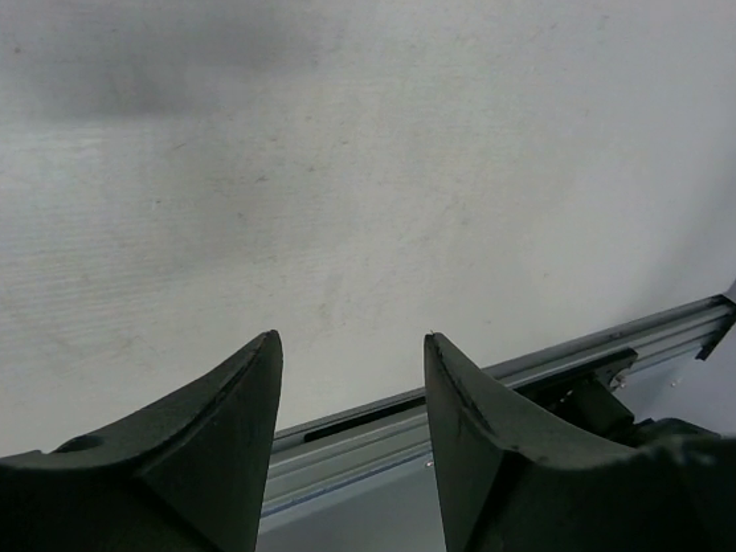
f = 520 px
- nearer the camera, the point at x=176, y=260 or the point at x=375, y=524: The point at x=176, y=260.
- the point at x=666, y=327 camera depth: 0.62 metres.
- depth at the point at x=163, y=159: 0.21 metres.
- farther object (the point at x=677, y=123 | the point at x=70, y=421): The point at x=677, y=123.
